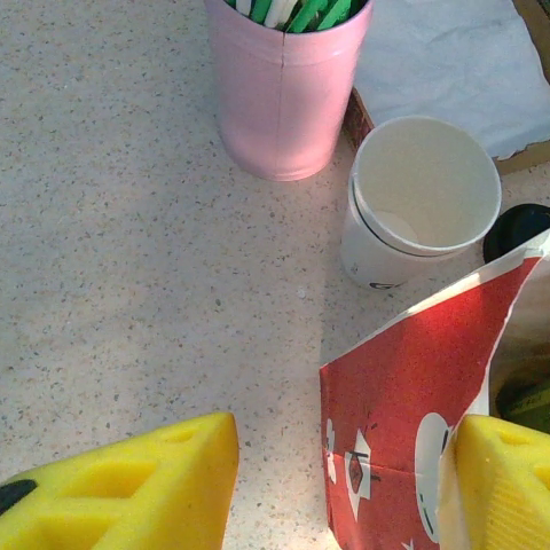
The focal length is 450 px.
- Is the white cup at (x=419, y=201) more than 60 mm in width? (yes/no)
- Yes.
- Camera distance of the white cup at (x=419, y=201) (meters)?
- It's about 0.326 m away.
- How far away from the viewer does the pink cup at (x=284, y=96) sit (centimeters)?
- Roughly 28.2 cm from the viewpoint.
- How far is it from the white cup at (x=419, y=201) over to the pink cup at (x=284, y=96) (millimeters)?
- I get 119 mm.
